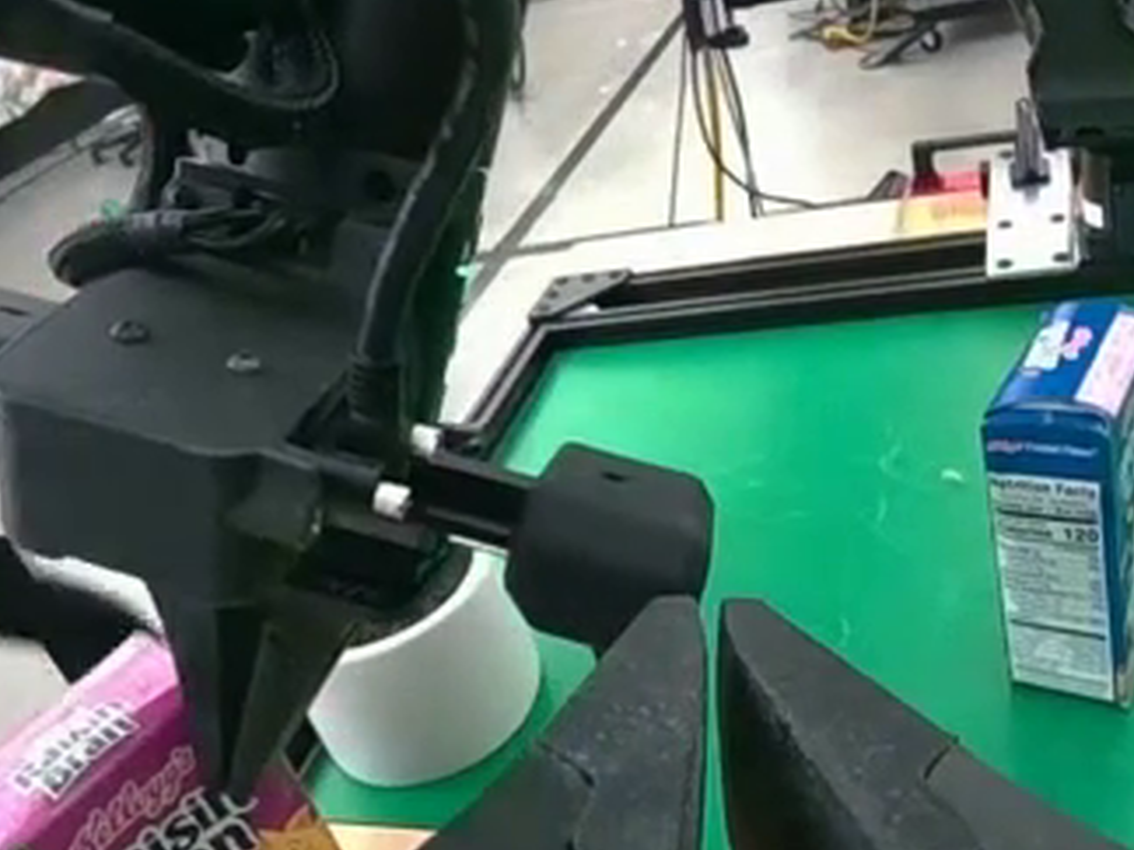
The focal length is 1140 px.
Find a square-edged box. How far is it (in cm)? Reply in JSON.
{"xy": [1072, 418], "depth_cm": 34.7}
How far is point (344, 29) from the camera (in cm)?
20.3
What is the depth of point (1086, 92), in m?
0.558
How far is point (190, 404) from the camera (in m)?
0.176
